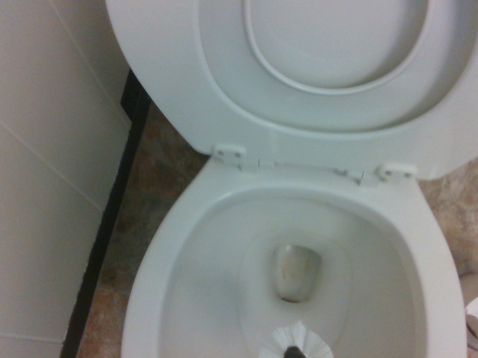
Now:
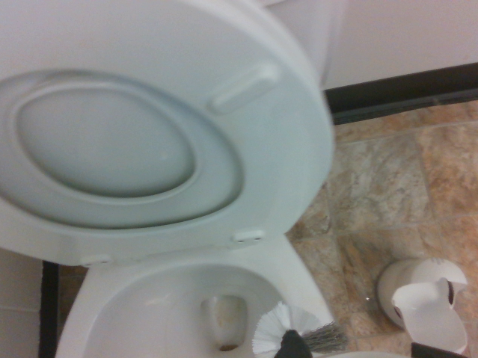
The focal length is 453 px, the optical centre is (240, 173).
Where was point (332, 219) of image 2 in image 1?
hidden
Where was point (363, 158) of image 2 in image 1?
hidden
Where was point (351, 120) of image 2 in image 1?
hidden
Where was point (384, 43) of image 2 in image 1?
out of view
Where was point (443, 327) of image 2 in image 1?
out of view
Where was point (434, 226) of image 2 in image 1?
out of view
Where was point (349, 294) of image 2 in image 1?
hidden
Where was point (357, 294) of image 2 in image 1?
hidden
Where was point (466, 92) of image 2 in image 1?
out of view
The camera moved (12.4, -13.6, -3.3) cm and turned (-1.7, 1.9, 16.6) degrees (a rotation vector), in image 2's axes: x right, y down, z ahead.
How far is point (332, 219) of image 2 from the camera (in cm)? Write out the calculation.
In image 1: hidden, so can't triangulate
Depth ≈ 94.0 cm
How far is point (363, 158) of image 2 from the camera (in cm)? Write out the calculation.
In image 1: hidden, so can't triangulate
Depth ≈ 97.2 cm
